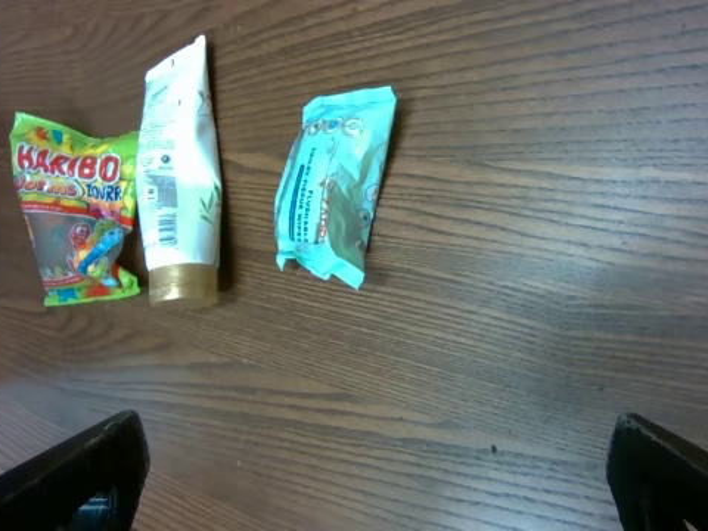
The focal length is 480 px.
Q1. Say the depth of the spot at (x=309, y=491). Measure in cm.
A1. 35.3 cm

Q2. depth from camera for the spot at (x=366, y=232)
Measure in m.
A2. 0.321 m

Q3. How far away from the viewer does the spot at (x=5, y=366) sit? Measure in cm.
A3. 55.4 cm

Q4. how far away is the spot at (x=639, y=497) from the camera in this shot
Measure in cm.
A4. 8.2 cm

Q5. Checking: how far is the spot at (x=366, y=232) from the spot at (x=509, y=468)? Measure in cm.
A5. 17.1 cm

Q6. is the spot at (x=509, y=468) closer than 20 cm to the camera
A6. no

